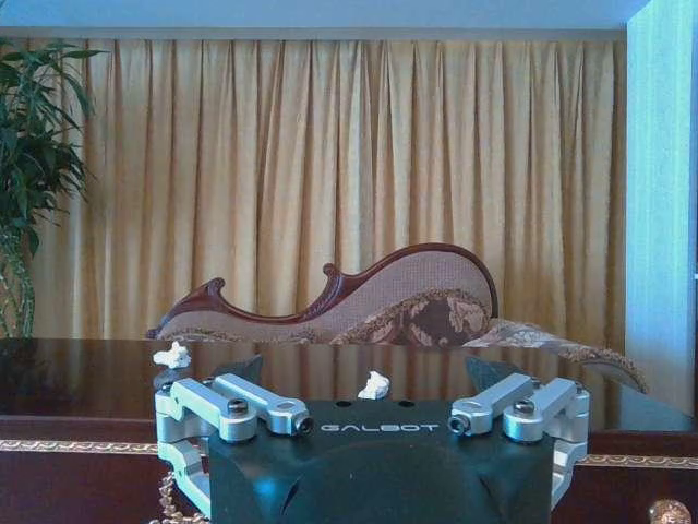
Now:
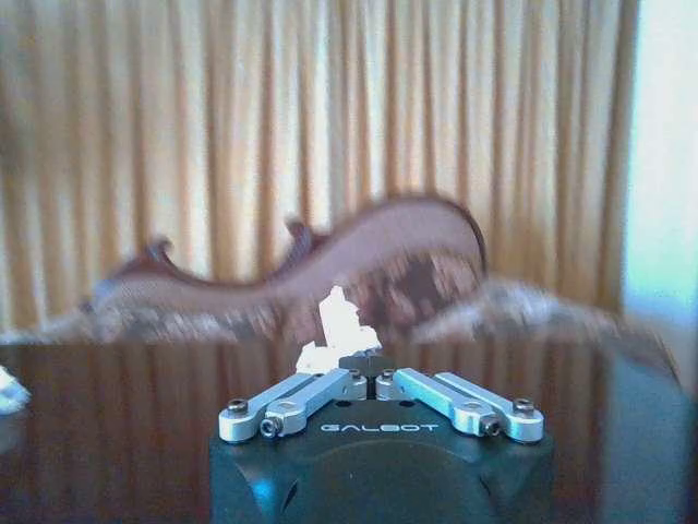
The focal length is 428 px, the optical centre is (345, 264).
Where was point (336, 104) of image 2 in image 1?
[366, 166]
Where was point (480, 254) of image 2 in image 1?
[491, 296]
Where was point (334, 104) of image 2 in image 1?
[364, 166]
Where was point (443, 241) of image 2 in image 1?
[457, 284]
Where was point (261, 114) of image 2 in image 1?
[302, 174]
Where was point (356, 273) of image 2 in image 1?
[381, 308]
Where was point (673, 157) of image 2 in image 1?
[659, 215]
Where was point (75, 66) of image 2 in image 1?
[151, 135]
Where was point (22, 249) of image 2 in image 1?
[94, 286]
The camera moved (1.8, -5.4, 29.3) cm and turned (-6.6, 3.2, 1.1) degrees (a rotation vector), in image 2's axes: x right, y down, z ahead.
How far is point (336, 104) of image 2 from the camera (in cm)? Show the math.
In image 1: (366, 166)
Lens distortion: small
With the camera's turn undone = (366, 166) rotated by (6.6, -3.2, -1.1) degrees = (340, 112)
Shift in y = 112 - 104 = 8 px, too small to triangulate
Estimated depth ≈ 223.5 cm
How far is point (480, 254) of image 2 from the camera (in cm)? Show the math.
In image 1: (491, 296)
Lens distortion: small
With the camera's turn undone = (491, 296) rotated by (6.6, -3.2, -1.1) degrees = (465, 244)
Shift in x = 465 - 480 = -15 px
Pixels from centre = 465 - 345 = 120 px
Depth = (focal length * move right - pixels from centre * move ahead) / shift = (428 * 1.8 - 120 * 29.3) / (-15) = (770.4 - 3516) / (-15) = -2745.6 / (-15) = 183.0 cm
